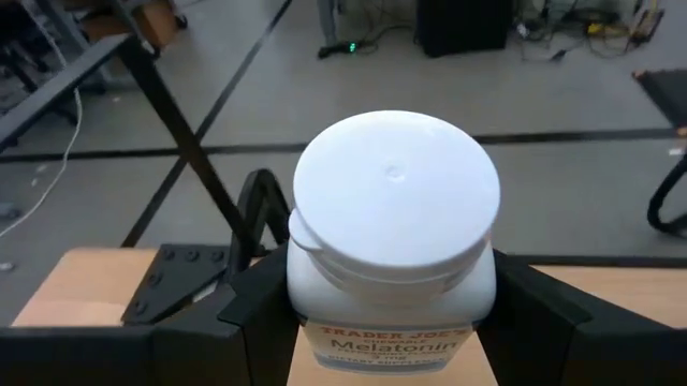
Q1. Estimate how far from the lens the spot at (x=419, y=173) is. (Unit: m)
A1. 0.066

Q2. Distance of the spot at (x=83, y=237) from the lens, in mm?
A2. 1549

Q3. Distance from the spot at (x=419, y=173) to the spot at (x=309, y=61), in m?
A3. 2.399

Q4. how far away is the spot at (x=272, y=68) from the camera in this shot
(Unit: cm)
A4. 231.3

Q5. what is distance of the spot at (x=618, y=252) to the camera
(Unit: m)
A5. 1.083

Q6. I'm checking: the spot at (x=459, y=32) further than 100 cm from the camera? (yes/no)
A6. yes

